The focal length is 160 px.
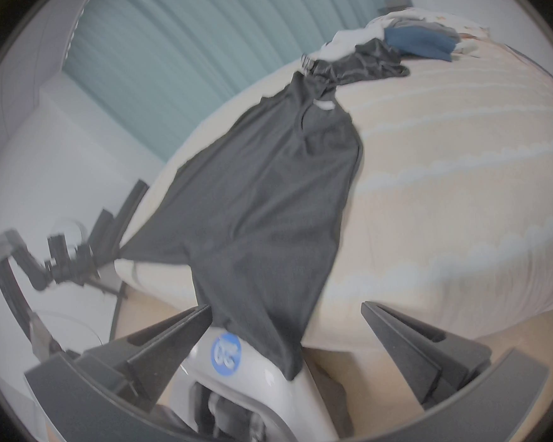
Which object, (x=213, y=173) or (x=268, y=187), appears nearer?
(x=268, y=187)

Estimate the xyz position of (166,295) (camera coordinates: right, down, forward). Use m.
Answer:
(-0.210, 0.140, 0.258)

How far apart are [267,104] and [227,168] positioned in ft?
0.716

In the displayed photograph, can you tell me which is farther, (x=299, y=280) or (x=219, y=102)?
(x=219, y=102)

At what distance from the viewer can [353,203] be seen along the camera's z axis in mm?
125

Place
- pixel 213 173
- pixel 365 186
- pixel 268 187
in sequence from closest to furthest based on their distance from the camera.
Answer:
pixel 365 186
pixel 268 187
pixel 213 173

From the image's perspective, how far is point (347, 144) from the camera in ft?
0.503

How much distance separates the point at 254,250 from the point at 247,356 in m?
0.267

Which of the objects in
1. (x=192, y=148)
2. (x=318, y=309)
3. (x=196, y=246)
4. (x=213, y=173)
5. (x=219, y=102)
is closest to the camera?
(x=318, y=309)

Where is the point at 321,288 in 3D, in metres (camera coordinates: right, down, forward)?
(0.032, 0.048, 0.108)

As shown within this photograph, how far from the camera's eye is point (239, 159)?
28.3cm

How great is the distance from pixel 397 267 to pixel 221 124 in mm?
781

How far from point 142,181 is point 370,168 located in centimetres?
281.6

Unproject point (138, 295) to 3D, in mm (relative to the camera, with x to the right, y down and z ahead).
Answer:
(-1570, 833, 1409)

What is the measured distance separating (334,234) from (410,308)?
0.236 feet

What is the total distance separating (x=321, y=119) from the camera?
20.5 centimetres

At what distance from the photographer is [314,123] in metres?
0.209

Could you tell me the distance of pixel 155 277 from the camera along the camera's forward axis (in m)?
0.292

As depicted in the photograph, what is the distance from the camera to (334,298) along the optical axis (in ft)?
0.331

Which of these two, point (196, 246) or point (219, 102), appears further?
point (219, 102)

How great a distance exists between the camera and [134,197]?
1.864m

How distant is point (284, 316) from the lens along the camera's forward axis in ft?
0.374

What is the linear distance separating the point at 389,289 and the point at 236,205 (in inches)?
7.34
